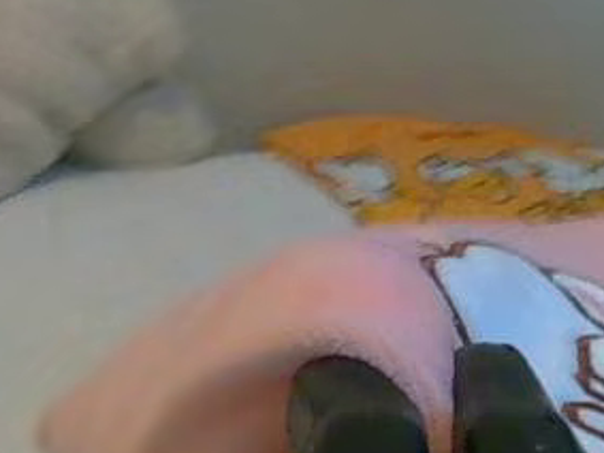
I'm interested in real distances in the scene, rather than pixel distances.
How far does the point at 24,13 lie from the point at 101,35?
86mm

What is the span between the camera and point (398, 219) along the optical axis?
1.006 metres

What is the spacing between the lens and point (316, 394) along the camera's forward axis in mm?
89

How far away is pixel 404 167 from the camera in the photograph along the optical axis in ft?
3.842

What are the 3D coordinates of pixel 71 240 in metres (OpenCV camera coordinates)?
(-0.235, 0.016, 0.915)

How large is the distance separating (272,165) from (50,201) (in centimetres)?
30.3

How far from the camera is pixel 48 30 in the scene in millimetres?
1024

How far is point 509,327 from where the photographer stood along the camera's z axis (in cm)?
13.0

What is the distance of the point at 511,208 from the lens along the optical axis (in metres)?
1.050

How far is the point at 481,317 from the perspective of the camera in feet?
0.419

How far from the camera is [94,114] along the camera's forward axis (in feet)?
3.557

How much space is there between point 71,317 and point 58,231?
7.79 inches

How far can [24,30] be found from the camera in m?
1.015

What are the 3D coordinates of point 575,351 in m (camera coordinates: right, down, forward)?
(0.044, 0.020, 0.139)

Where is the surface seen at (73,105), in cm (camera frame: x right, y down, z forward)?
(-26.6, -13.9, 105.5)
